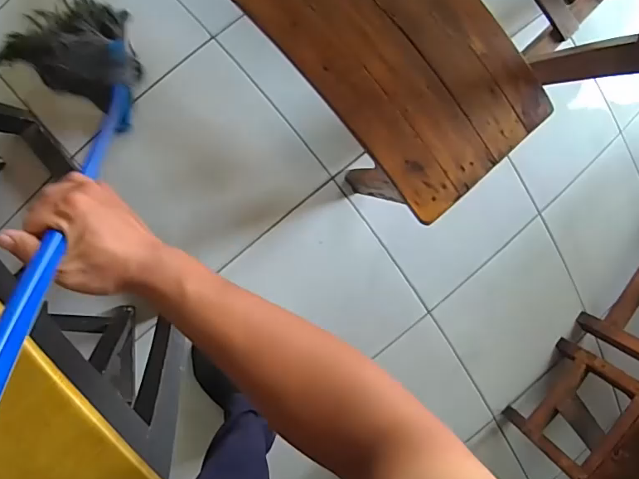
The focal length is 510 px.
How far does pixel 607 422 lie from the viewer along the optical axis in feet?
4.916

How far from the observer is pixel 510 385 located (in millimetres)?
1365

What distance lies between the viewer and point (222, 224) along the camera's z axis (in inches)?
43.22

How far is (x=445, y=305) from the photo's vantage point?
1.268m

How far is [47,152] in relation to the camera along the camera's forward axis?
3.155ft

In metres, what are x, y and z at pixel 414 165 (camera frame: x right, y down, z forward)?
(0.142, -0.110, 0.739)

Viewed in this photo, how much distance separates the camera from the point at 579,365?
123.0 centimetres

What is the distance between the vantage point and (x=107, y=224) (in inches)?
14.56

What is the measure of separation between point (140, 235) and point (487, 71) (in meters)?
0.604

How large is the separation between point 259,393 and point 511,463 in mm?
1328

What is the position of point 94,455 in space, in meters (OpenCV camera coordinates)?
(-0.180, 0.174, 0.358)

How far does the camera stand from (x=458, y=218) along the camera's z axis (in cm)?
122.2

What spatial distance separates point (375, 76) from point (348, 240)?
53.4 cm

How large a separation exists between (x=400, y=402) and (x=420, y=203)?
459 mm

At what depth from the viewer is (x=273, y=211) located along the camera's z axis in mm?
1130

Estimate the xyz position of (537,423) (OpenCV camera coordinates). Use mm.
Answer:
(608, 461, 1223)
